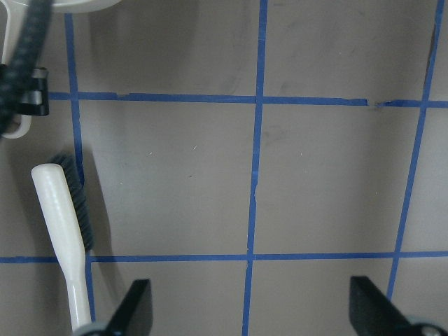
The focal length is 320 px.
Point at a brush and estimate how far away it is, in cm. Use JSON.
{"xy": [58, 185], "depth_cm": 39.3}
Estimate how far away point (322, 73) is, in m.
0.44
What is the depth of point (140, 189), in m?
0.46
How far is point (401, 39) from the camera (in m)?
0.43
